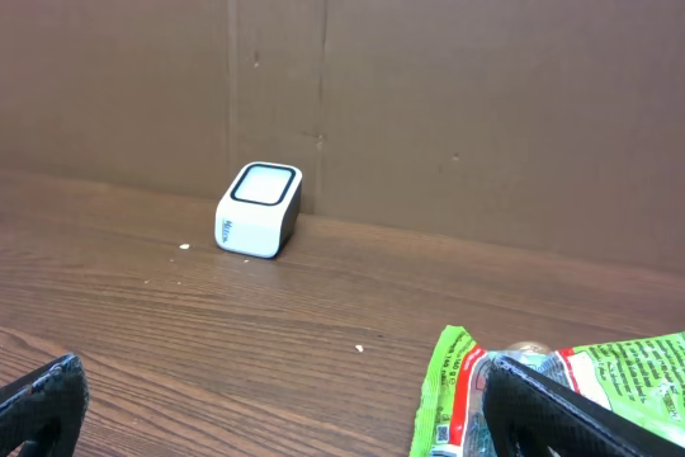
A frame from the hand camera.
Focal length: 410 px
Question: Along the gripper's pointing direction, how far is the fingertip plane from the green packet?
Answer: 10.8 cm

Question: Is the green packet left or right of the robot hand?
Answer: right

